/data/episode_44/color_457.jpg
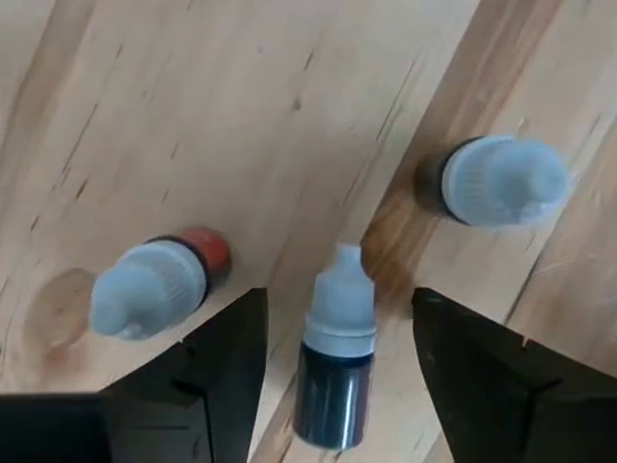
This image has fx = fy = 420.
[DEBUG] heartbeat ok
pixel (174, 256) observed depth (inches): 3.3
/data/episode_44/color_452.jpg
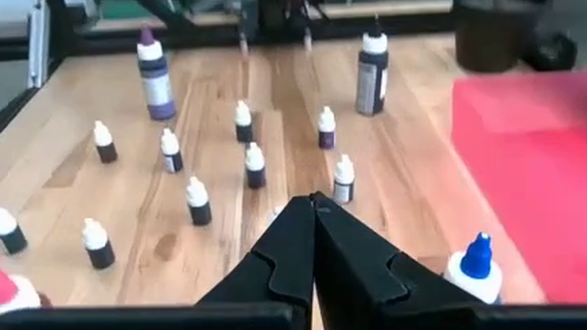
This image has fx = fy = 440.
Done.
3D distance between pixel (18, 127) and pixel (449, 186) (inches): 20.4
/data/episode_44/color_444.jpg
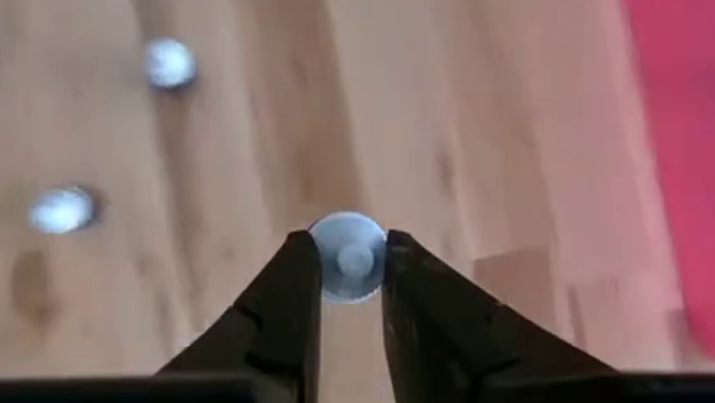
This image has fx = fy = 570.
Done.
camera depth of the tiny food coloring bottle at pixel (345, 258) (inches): 4.0
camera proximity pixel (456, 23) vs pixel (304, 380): pixel (304, 380)
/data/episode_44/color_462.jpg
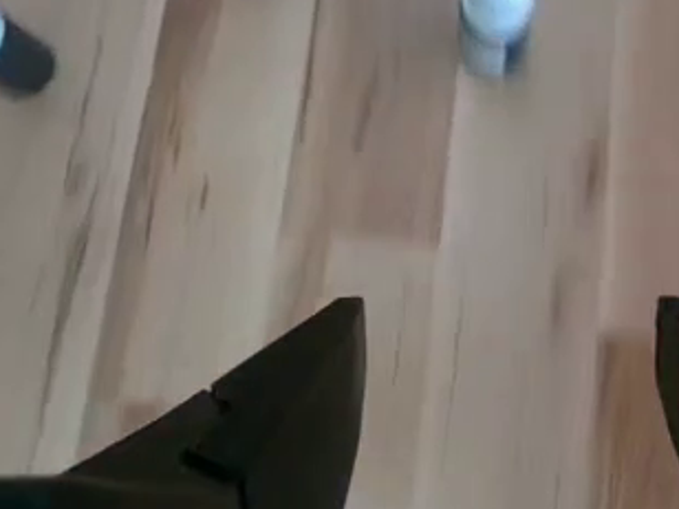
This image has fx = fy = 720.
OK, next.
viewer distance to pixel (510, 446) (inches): 7.1
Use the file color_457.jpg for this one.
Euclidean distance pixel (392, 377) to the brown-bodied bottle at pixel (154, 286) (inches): 2.8
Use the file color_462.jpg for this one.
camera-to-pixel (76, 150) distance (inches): 8.4
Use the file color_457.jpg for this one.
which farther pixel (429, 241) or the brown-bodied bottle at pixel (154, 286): pixel (429, 241)
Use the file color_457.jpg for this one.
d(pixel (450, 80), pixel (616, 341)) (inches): 3.3
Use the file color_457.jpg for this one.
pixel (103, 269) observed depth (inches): 4.5
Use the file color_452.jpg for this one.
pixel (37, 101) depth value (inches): 23.0
